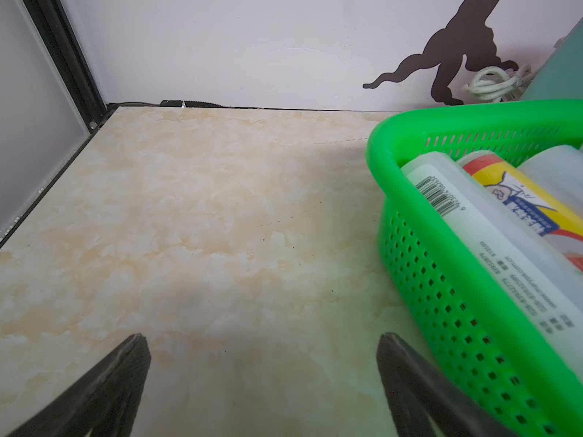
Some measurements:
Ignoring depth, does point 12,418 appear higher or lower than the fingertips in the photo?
Point 12,418 is lower in the photo.
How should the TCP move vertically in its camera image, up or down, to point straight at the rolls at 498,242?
The answer is up.
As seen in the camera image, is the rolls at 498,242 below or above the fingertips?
In the camera image, the rolls at 498,242 is above the fingertips.
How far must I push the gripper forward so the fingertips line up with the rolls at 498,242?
About 3.9 cm, forward only.
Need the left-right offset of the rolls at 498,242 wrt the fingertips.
For the rolls at 498,242: 11.9 cm to the right.
